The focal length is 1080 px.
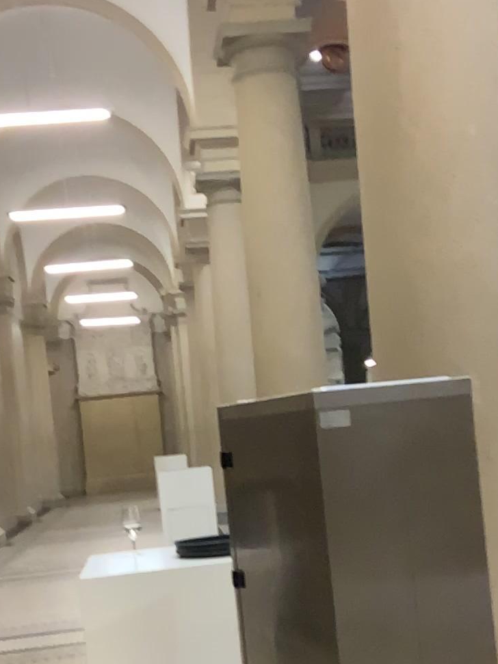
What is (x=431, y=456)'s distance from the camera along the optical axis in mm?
2486

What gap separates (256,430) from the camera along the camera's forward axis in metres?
2.70

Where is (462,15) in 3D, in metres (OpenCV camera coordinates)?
(0.70, -1.03, 3.66)

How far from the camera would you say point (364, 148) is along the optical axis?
3776mm

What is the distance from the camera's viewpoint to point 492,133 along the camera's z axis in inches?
143

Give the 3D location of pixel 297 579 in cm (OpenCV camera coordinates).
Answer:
(12, 59, 253)

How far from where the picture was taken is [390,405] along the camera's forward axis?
248cm

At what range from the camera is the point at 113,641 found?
3.33 meters

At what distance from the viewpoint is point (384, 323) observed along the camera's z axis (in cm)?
363

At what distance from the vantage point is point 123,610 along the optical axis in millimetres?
3330

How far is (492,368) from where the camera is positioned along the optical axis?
359cm
